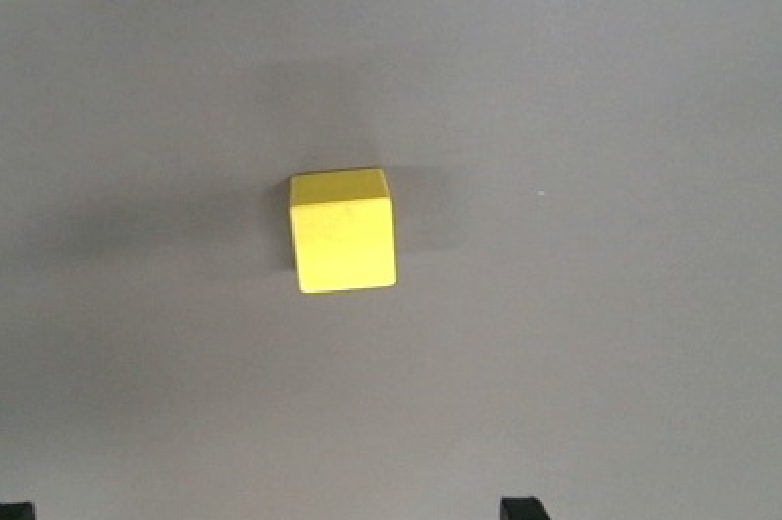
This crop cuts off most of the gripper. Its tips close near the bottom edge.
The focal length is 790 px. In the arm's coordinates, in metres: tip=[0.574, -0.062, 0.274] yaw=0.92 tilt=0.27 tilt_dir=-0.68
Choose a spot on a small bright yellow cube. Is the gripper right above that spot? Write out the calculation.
Small bright yellow cube: pixel (342, 210)
Where the gripper would land: (300, 141)
Error right in the image ≈ 0.021 m
Error up in the image ≈ -0.022 m
Image right, in the arm's axes = (cos(yaw), sin(yaw)) = (cos(0.92), sin(0.92)) = (0.606, 0.796)
Image up, in the arm's axes = (-sin(yaw), cos(yaw)) = (-0.796, 0.606)
Move = error right · image right + error up · image up = 0.021 · (0.606, 0.796) + (-0.022) · (-0.796, 0.606) = (0.030, 0.003) m
New position = tip + move = (0.574, -0.062) + (0.030, 0.003) = (0.604, -0.059) m
Length of the move = √(0.030² + 0.003²) = 0.030 m
Lined up (within 0.02 m)? 0.030 ≥ 0.02, so no
